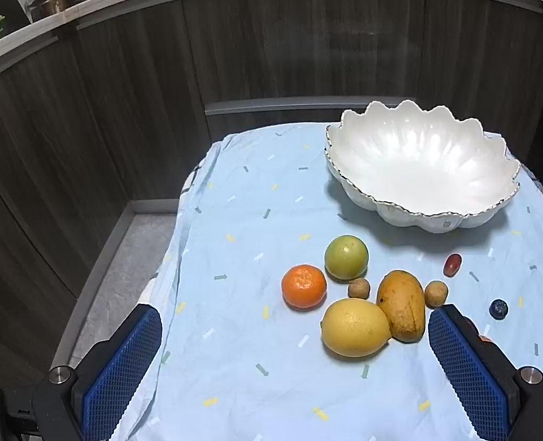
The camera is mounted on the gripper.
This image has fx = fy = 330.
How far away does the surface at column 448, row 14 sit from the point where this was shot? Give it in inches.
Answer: In camera coordinates, the surface at column 448, row 14 has a depth of 23.0 in.
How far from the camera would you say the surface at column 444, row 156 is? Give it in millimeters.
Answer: From the viewpoint of this photo, the surface at column 444, row 156 is 471 mm away.
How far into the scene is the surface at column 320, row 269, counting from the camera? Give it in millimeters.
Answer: The camera is separated from the surface at column 320, row 269 by 359 mm.
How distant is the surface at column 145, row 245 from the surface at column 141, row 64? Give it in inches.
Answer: The segment joining the surface at column 141, row 64 and the surface at column 145, row 245 has a length of 24.3 in.
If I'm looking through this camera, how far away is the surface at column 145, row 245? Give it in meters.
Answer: The depth of the surface at column 145, row 245 is 1.101 m.
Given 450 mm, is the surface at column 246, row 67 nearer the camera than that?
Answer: no
